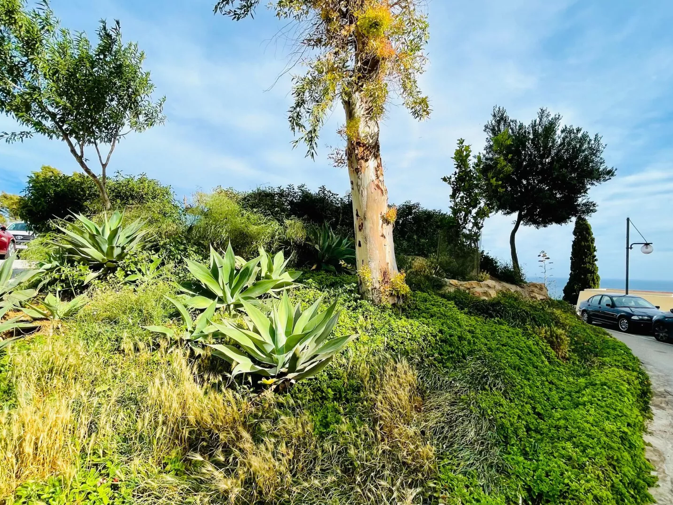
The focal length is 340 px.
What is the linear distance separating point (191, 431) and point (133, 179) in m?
12.4

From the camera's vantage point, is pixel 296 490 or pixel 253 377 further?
pixel 253 377

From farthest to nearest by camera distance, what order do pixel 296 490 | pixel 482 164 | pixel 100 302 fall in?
pixel 482 164 → pixel 100 302 → pixel 296 490

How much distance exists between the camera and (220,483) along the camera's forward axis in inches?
88.5

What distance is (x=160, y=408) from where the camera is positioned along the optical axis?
286cm

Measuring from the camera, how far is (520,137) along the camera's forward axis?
18.7 m

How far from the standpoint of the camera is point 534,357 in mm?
4496

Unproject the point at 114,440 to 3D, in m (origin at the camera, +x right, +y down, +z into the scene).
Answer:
(-1.76, 1.49, 2.63)

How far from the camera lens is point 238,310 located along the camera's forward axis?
4.72 meters

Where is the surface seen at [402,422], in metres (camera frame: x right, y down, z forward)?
(0.55, 1.44, 2.91)

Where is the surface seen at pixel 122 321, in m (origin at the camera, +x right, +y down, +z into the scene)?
(-2.76, 0.88, 4.28)

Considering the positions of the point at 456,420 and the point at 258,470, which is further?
the point at 456,420

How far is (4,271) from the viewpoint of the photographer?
462cm

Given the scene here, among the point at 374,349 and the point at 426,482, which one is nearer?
the point at 426,482

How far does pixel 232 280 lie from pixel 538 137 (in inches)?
767

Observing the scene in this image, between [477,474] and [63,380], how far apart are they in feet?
12.1

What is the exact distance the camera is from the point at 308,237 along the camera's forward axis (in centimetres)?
874

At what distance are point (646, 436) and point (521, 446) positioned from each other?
7.17ft

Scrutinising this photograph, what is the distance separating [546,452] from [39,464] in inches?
149

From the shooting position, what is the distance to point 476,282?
9.25m

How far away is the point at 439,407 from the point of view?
10.5 feet

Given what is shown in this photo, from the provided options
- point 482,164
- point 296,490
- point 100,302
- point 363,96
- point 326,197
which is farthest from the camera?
point 482,164

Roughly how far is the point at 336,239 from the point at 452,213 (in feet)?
18.3
